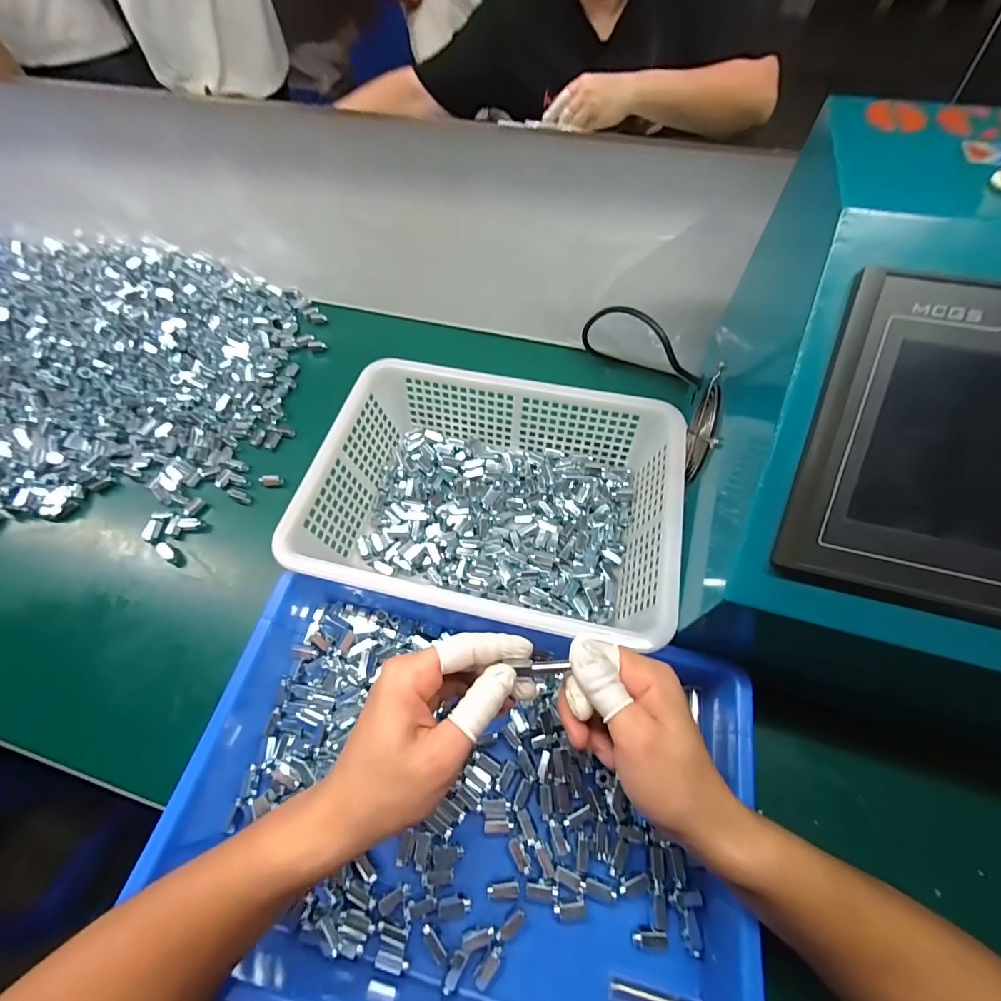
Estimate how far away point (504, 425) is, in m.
0.370
